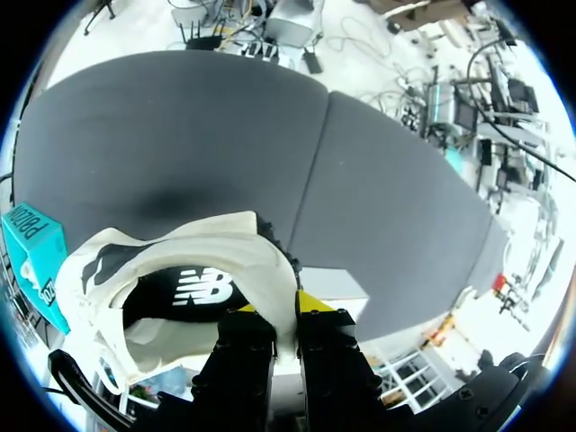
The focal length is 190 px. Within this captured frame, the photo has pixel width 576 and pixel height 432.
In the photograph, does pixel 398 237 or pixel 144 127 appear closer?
pixel 144 127

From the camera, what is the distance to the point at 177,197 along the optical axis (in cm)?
28.8

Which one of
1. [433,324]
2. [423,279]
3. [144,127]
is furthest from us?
[433,324]

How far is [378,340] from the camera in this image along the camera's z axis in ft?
6.789

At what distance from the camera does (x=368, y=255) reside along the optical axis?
423 mm

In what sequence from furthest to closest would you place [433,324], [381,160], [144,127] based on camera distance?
[433,324]
[381,160]
[144,127]

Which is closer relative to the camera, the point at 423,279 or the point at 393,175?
the point at 393,175

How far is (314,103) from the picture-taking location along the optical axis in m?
0.287

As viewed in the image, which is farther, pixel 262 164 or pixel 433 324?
pixel 433 324

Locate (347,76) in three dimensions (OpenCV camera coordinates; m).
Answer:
(0.387, -0.948, 0.934)

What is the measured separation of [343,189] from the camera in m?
0.352

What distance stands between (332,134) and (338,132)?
0.55 inches

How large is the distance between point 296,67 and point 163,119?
2.963ft

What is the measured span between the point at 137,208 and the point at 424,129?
5.790ft

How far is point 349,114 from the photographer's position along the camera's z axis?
0.306 metres

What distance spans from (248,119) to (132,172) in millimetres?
232

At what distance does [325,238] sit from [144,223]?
1.183 ft

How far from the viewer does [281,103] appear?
0.277 meters

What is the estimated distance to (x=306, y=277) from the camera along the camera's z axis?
35.3 cm

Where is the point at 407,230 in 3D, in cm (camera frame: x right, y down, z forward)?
(31.2, 2.6, 43.2)

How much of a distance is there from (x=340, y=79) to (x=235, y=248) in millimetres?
1292

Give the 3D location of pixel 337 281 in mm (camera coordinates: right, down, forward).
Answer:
(100, 122, 364)

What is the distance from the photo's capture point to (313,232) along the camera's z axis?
0.367m
